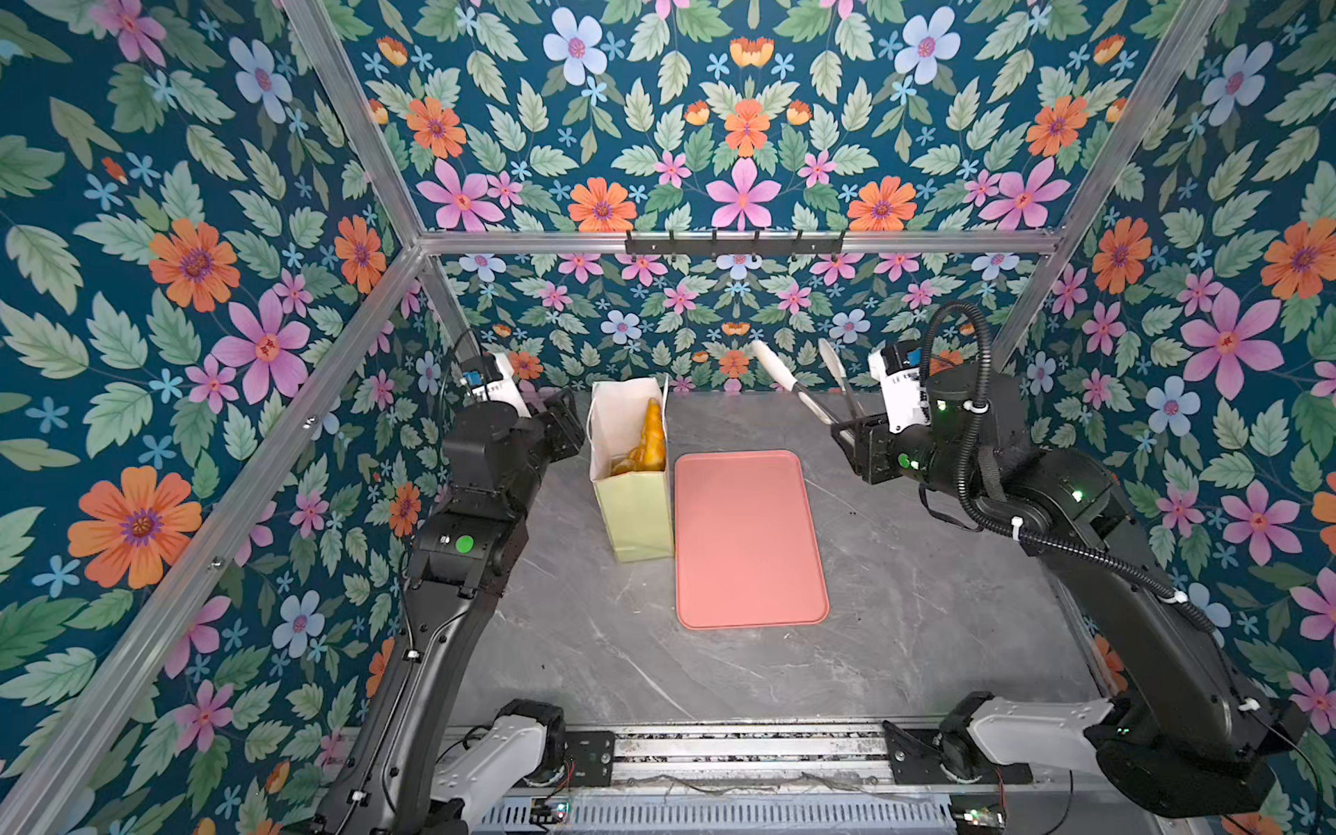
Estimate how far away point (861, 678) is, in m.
0.835
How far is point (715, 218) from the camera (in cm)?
93.3
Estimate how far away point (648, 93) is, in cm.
77.3
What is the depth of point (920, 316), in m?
1.104
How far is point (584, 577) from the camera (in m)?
0.944
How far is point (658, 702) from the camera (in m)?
0.813
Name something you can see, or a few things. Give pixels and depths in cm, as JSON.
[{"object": "pink silicone tray", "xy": [748, 549], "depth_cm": 97.2}, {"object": "black hook rail", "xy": [671, 247], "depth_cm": 93.7}]
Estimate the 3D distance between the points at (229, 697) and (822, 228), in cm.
110.8
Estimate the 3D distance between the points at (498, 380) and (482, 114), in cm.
52.2
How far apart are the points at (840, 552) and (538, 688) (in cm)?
58.1
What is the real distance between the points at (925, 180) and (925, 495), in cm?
62.4
